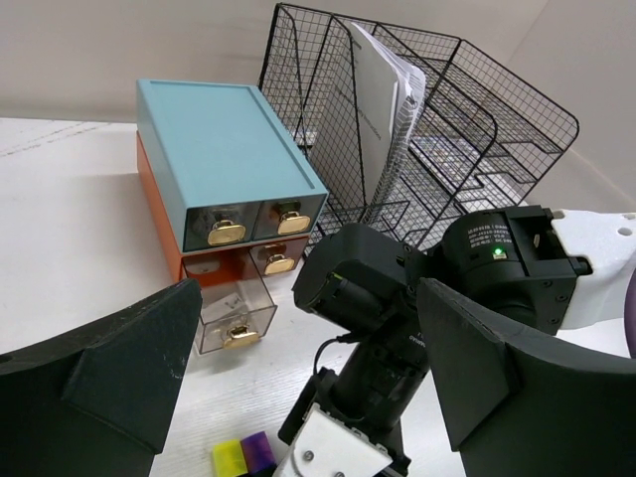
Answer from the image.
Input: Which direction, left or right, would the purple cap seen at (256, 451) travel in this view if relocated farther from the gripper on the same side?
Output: Left.
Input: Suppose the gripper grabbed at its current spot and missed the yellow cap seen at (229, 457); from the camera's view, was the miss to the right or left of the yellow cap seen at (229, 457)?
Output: Right.
